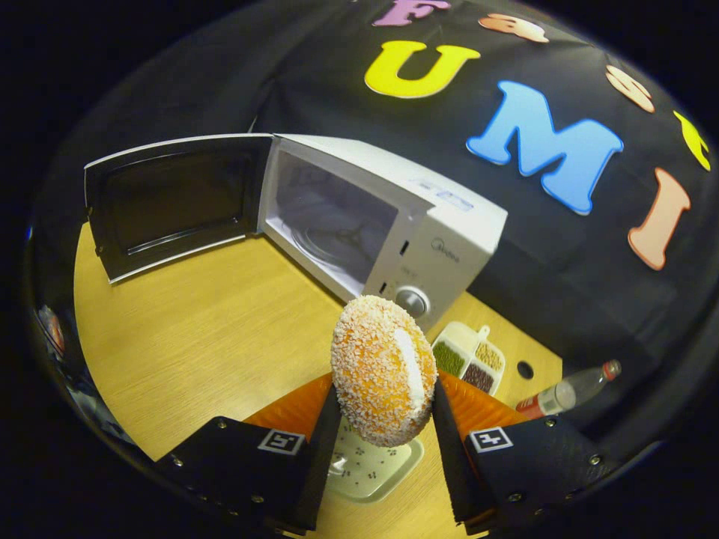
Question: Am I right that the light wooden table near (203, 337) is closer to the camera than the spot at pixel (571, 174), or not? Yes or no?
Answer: Yes.

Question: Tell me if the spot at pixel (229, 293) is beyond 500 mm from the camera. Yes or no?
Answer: No.

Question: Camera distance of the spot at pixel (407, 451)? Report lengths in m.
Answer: 0.220 m.

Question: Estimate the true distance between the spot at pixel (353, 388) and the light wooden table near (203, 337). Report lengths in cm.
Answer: 28.1 cm.

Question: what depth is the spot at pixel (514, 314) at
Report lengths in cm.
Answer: 52.8 cm.

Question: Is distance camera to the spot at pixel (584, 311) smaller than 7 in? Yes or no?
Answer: No.

